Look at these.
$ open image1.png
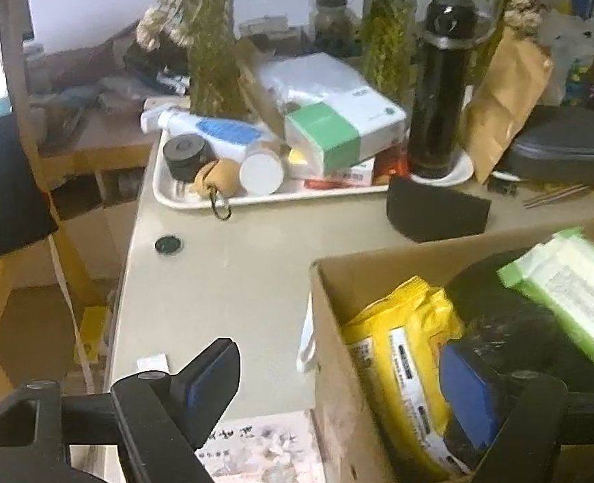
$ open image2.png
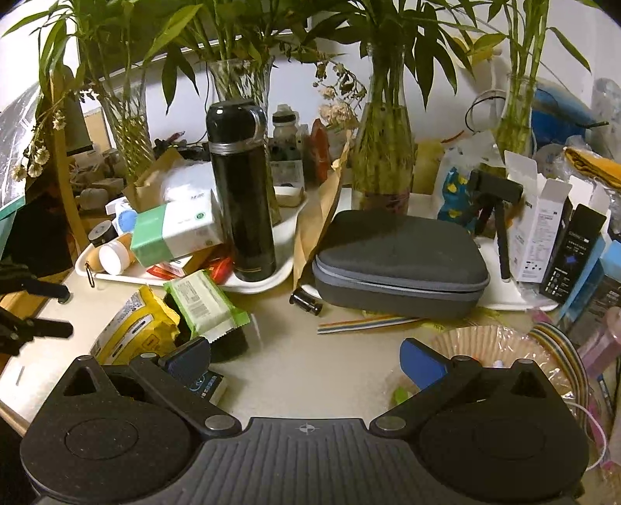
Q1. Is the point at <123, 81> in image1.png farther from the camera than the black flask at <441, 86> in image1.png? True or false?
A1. True.

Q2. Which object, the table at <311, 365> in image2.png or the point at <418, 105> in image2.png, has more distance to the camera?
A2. point at <418, 105> in image2.png

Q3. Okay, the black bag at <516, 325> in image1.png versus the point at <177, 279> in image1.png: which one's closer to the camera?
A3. black bag at <516, 325> in image1.png

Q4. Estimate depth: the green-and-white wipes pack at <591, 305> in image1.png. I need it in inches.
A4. 9.6

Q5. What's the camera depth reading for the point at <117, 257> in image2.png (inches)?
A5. 15.3

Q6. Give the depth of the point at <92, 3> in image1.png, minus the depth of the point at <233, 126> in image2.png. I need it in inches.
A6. 32.2

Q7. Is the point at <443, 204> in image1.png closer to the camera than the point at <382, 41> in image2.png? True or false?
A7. False.

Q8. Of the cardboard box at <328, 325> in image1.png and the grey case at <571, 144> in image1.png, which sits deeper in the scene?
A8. grey case

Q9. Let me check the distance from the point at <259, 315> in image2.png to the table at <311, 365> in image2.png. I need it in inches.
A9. 3.9

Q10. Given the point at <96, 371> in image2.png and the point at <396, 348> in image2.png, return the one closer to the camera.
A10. point at <96, 371> in image2.png

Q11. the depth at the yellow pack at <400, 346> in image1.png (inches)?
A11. 10.8

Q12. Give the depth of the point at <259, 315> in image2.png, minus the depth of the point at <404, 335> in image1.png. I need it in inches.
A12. 3.8

